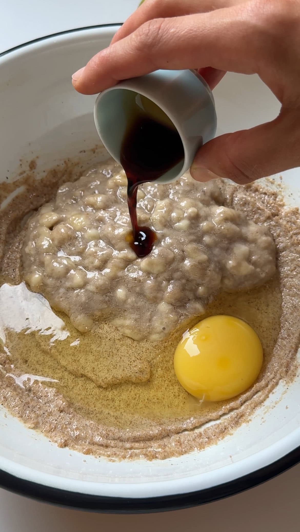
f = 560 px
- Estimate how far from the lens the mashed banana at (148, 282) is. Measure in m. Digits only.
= 0.263
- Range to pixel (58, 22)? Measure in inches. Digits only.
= 12.4
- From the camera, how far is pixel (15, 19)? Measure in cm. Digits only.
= 31.7
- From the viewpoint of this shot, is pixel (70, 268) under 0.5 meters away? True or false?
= true
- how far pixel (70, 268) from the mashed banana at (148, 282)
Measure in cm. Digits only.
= 3.8
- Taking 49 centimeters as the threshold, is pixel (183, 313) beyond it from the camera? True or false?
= false
